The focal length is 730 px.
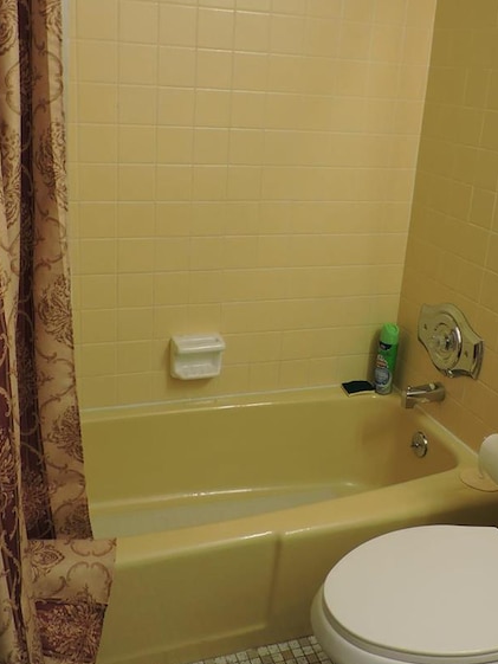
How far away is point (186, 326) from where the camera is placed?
7.40 ft

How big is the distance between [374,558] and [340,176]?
3.92ft

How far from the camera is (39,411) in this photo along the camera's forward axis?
4.75ft

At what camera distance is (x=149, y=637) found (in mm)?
1765

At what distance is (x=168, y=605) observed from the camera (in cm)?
174

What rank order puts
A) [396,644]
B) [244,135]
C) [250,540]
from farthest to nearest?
[244,135] > [250,540] > [396,644]

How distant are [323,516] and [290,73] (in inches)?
48.8

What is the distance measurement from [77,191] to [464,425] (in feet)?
4.27

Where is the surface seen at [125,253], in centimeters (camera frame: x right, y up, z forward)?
(-36, 23, 211)

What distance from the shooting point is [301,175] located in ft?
7.20

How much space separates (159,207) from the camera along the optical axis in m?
2.10

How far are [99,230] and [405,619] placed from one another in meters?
1.30

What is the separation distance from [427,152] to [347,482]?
1117 mm

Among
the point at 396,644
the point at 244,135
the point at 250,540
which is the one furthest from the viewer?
the point at 244,135

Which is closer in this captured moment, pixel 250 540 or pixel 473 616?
pixel 473 616

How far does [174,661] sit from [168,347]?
2.85 feet

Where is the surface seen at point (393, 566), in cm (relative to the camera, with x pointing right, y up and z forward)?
(29, -47, 148)

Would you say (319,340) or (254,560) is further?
(319,340)

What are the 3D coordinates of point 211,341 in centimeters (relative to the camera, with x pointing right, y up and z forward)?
(-12, -3, 225)

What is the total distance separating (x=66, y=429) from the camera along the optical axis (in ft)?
4.81

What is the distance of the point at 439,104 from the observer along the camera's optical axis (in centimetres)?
216

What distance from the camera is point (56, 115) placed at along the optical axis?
1213 millimetres

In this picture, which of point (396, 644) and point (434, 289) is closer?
point (396, 644)
